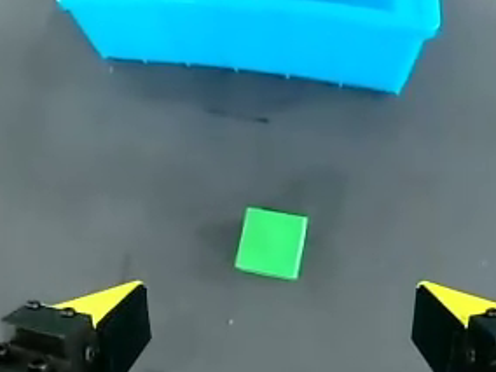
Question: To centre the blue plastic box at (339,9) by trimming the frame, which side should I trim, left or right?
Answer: left

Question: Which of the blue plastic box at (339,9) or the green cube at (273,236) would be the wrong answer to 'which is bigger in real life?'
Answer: the green cube

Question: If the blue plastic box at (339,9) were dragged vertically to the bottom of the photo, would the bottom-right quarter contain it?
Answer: yes

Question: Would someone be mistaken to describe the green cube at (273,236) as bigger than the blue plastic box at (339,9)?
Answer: yes

